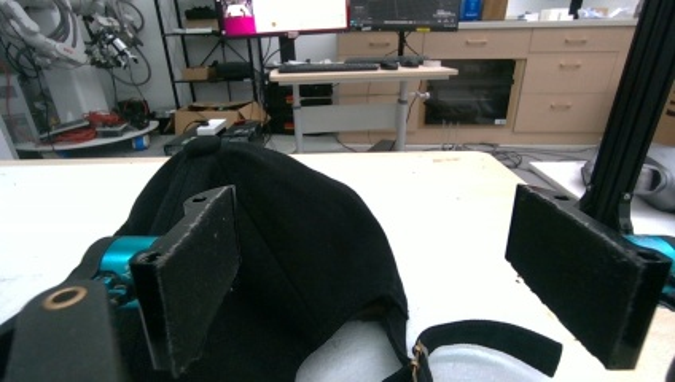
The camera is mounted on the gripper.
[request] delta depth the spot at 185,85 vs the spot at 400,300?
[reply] 3.06 m.
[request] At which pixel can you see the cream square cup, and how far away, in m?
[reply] No cream square cup in this image.
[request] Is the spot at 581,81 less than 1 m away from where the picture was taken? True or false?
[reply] False.
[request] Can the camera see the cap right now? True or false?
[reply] True.
